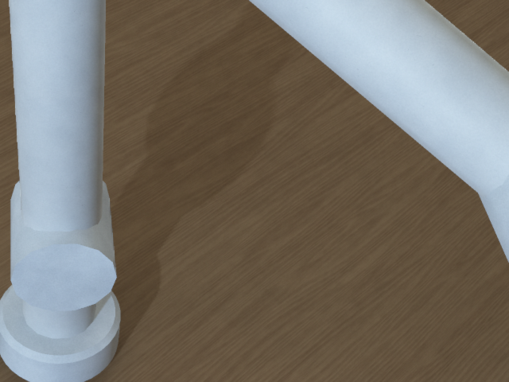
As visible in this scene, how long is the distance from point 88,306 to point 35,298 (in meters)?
0.05

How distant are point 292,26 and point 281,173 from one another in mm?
467

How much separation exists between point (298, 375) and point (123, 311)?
5.55 inches

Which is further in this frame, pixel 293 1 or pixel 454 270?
pixel 454 270

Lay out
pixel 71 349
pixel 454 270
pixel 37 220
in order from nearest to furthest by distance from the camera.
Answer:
pixel 37 220
pixel 71 349
pixel 454 270

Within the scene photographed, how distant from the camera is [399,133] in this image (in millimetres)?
996

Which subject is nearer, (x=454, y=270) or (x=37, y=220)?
(x=37, y=220)

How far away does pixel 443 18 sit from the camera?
1.530 ft

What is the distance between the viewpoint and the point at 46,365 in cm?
71.1

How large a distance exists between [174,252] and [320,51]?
1.319ft

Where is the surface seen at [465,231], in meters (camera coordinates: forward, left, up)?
(0.912, -0.185, -0.036)

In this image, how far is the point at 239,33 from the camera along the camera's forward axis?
42.27 inches

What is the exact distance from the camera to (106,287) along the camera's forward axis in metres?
0.67

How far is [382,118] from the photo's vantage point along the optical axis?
100.8 cm

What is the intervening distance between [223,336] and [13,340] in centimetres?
16.0

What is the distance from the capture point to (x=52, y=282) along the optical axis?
0.66 m

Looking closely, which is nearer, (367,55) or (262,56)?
(367,55)

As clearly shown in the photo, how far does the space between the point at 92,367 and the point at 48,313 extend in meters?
0.06

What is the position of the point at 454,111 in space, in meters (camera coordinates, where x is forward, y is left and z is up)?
(0.455, -0.088, 0.035)

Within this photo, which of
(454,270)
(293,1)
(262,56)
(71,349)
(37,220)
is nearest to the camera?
(293,1)

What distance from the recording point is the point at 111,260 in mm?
657

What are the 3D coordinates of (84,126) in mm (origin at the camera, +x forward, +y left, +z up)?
(593, 97, 37)

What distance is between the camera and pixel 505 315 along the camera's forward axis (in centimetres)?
84.8
